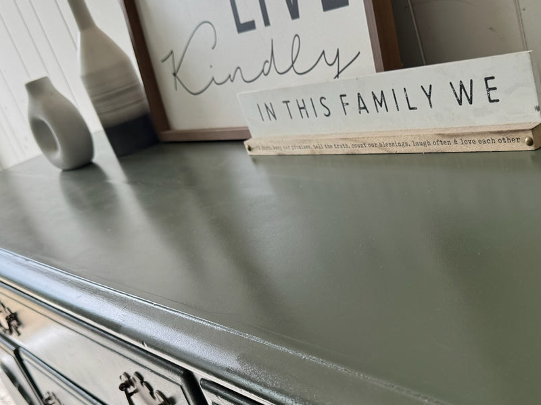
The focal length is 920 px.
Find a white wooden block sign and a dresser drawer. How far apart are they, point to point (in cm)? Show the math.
White wooden block sign: at (406, 109), depth ≈ 100.1 cm
Dresser drawer: at (110, 372), depth ≈ 105.9 cm
Gap in the image plane ≈ 44.7 cm
Depth gap = 105.9 − 100.1 = 5.8 cm
Straight-line distance = √(gap in the image plane² + depth gap²) = √(44.7² + 5.8²) = 45.1 cm
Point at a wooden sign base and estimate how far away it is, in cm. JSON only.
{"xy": [412, 142], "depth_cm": 101.1}
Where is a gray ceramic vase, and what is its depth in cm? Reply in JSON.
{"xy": [57, 126], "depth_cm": 148.9}
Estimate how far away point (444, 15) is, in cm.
110.8
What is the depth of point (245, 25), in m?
1.253
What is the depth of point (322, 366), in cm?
68.3
